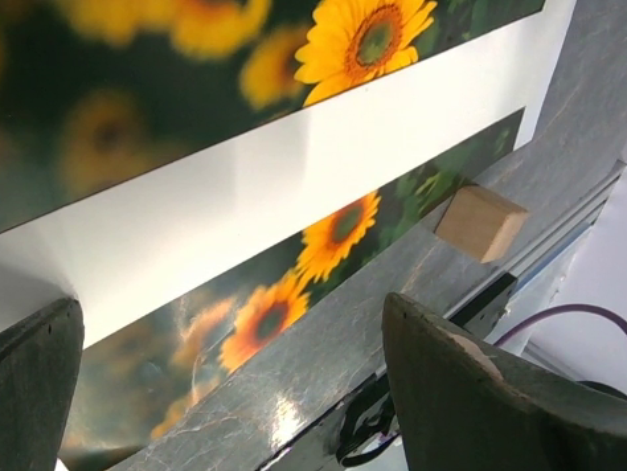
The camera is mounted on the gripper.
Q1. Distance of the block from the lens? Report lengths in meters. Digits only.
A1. 0.286

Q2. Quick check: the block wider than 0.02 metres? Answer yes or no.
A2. yes

